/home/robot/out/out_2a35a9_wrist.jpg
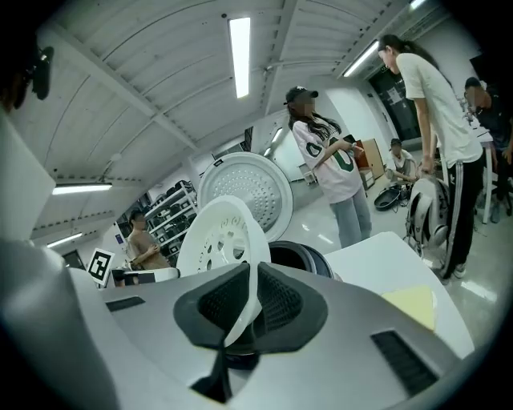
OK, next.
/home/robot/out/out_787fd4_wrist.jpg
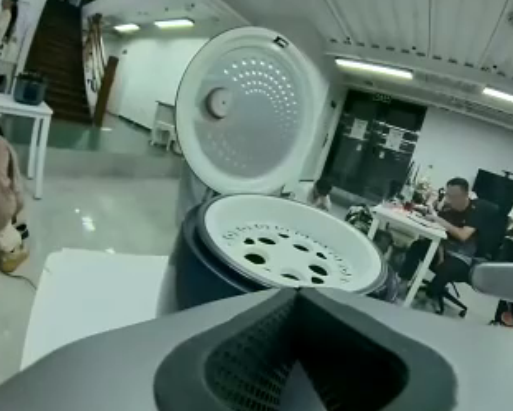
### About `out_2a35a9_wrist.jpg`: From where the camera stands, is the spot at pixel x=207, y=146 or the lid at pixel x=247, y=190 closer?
lid at pixel x=247, y=190

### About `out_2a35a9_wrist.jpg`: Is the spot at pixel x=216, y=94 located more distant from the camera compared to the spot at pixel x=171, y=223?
No

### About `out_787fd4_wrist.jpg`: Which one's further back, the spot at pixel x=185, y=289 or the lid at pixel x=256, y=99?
lid at pixel x=256, y=99

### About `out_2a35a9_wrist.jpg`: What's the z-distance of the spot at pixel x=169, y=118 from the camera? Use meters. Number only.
1.59

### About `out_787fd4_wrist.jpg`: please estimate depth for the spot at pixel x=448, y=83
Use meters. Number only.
3.00

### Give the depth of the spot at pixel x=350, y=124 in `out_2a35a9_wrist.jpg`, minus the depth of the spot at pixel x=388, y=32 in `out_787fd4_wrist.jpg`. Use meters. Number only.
-0.46

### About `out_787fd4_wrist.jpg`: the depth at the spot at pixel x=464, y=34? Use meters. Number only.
1.79

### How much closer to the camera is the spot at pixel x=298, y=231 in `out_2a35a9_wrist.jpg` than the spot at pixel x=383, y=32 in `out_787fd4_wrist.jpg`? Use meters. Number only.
0.37

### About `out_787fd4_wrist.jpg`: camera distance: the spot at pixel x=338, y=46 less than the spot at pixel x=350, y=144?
Yes

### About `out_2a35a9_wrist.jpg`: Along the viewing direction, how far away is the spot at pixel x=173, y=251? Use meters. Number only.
2.70

